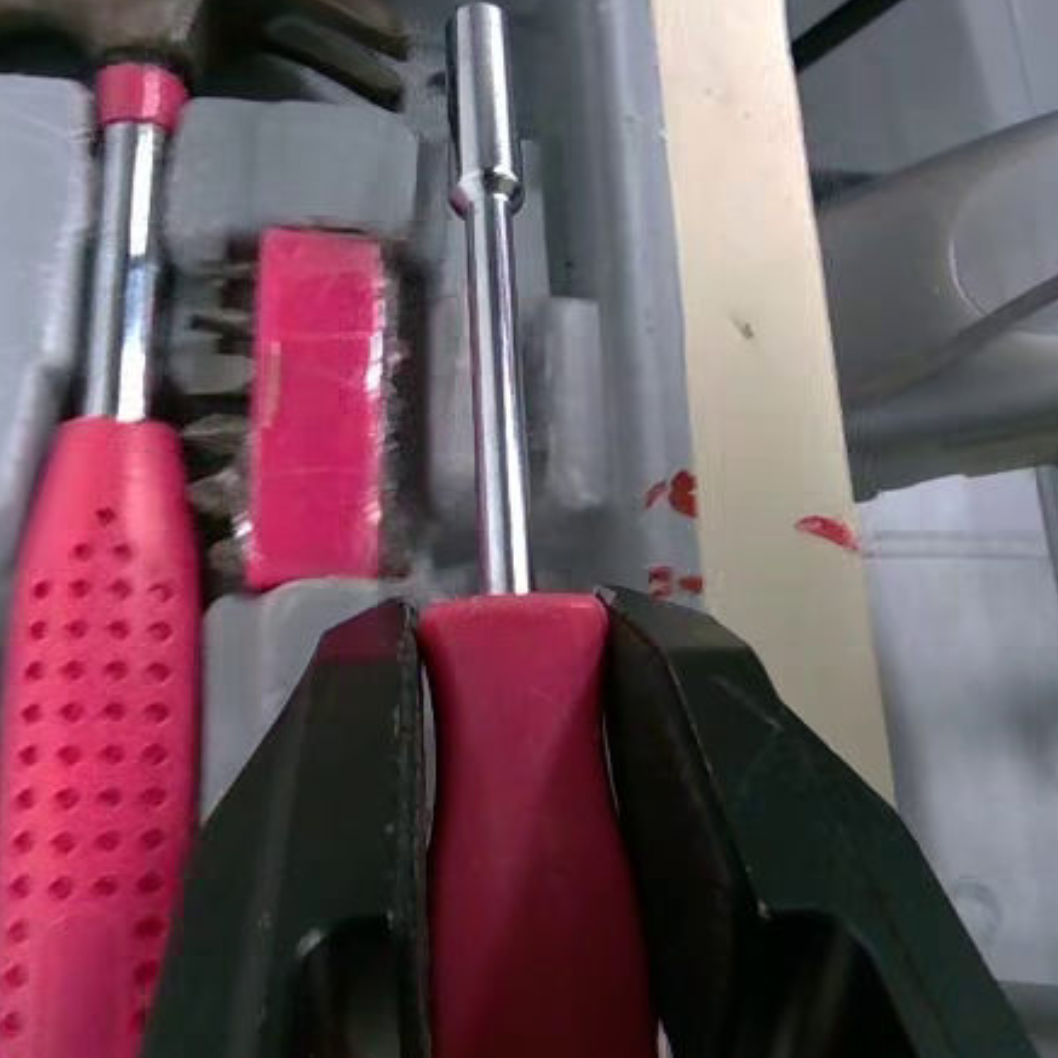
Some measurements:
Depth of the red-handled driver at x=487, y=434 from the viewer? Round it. Roughly 11 centimetres from the viewpoint.
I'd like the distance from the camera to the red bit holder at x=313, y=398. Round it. The red bit holder at x=313, y=398 sits about 12 centimetres away.
